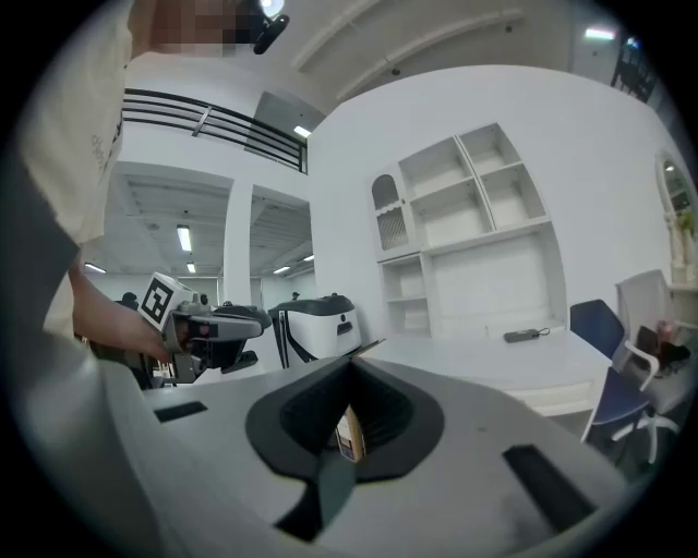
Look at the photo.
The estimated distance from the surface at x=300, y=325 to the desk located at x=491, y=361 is 104.6 centimetres.
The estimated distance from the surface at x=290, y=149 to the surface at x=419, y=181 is 233.9 centimetres.
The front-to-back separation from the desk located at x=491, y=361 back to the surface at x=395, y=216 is 53.7 centimetres.
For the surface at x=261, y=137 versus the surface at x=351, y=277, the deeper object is the surface at x=261, y=137.
